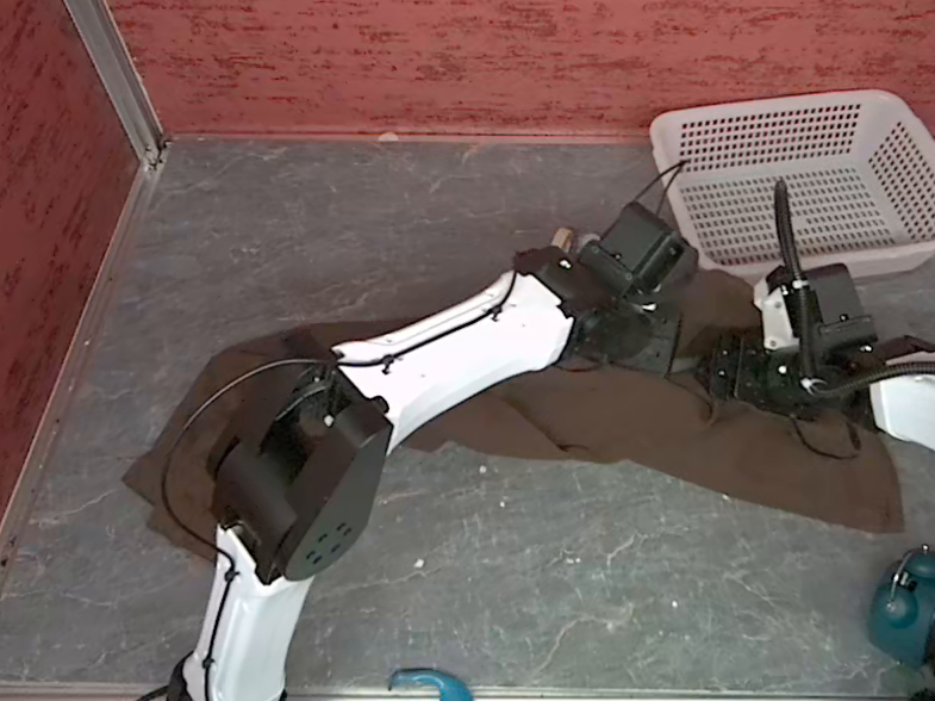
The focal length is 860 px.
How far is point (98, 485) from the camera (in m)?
0.923
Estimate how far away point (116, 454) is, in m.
0.942
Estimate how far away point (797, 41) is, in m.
1.135
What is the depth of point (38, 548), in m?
0.869
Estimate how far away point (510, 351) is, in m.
0.609
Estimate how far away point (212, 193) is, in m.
1.179
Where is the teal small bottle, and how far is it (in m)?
(902, 613), 0.759 m
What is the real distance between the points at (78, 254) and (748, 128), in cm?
88.3
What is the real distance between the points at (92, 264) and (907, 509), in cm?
103.4
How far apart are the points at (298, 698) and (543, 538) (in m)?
0.275
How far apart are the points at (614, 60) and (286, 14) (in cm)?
43.0
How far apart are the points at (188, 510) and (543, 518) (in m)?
0.360
